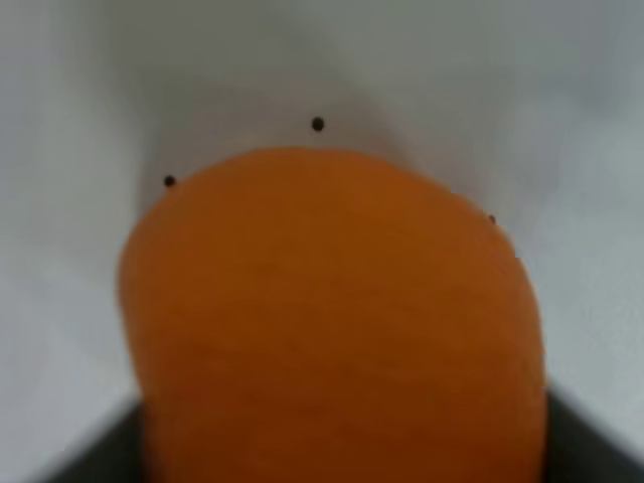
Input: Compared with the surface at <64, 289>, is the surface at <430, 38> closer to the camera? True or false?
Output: true
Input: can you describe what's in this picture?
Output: a big, blurry orange rounded shape fills much of the view in front of a pale surface with a few small dark dots.
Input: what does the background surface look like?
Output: plain pale grey or white
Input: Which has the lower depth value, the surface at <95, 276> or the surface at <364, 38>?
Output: Going with the surface at <364, 38>.
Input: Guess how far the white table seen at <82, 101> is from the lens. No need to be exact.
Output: Its depth is about 12cm.
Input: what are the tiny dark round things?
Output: small black dots, maybe holes or marks
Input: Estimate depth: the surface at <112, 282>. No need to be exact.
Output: 13cm.
